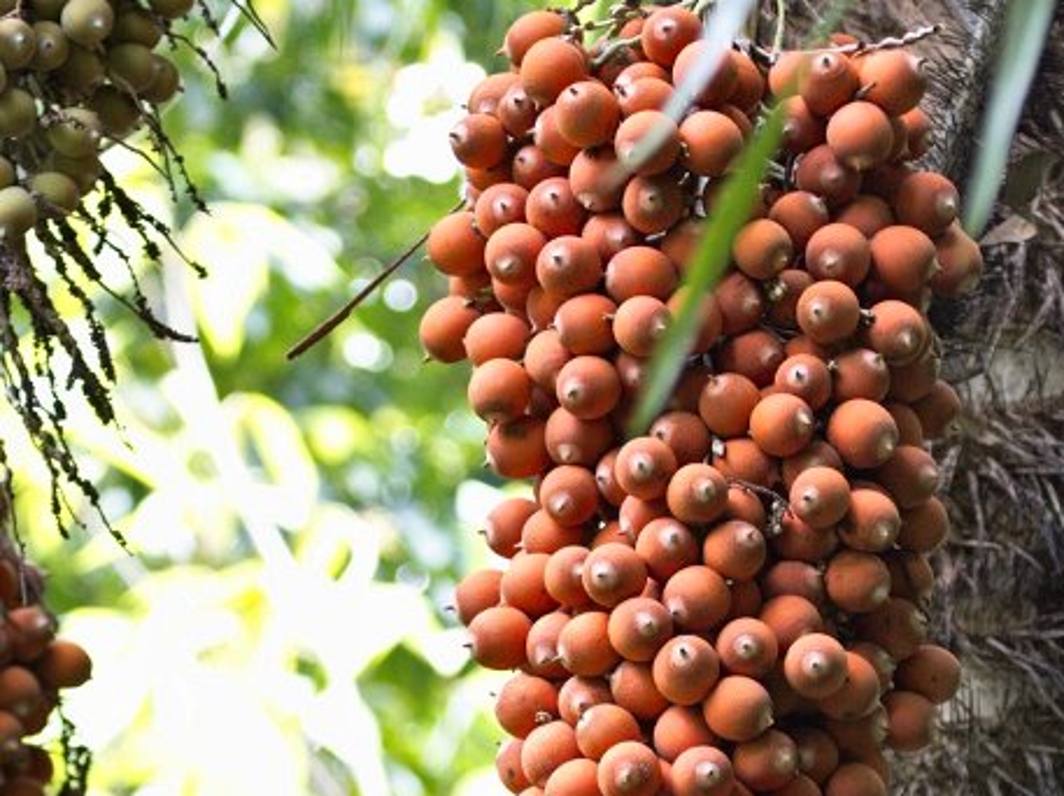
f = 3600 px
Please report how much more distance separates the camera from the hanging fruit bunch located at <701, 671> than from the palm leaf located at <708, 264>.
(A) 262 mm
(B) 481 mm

A

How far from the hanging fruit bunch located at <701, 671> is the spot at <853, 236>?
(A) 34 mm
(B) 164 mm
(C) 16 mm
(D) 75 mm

B

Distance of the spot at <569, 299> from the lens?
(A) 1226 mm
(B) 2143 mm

A

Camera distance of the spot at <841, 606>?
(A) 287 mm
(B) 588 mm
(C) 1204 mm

C

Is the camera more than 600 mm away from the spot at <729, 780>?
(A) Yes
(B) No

A

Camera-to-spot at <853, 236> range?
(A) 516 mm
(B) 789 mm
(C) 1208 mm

C

